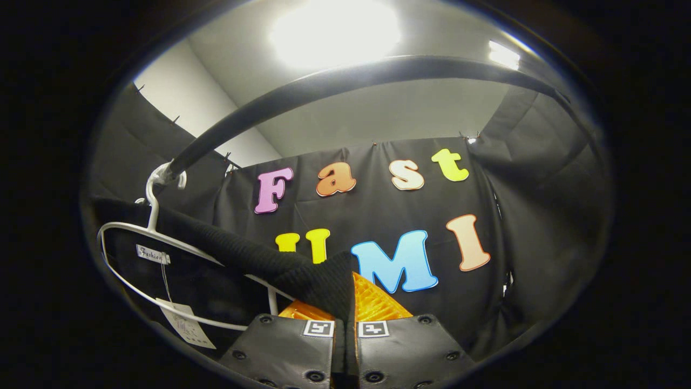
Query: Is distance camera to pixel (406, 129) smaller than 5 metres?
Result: yes
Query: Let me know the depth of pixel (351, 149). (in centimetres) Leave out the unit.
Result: 112.8
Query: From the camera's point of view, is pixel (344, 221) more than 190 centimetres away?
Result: no
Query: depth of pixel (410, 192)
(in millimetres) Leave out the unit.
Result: 833
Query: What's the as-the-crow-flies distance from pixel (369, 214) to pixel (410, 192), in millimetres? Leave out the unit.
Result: 244
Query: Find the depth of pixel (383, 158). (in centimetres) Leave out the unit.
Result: 102.3
